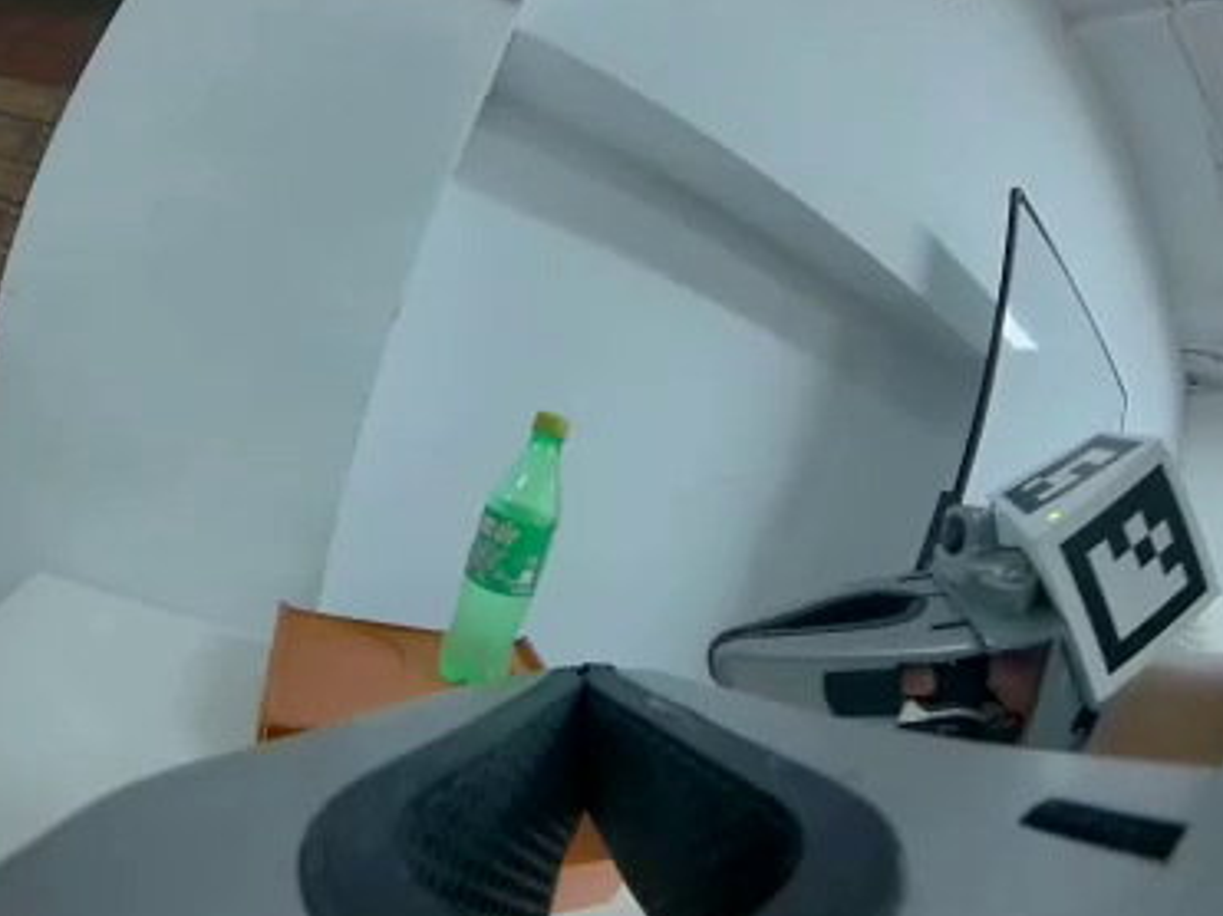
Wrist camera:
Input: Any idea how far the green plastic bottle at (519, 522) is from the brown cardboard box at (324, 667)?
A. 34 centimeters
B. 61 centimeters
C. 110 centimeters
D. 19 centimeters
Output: D. 19 centimeters
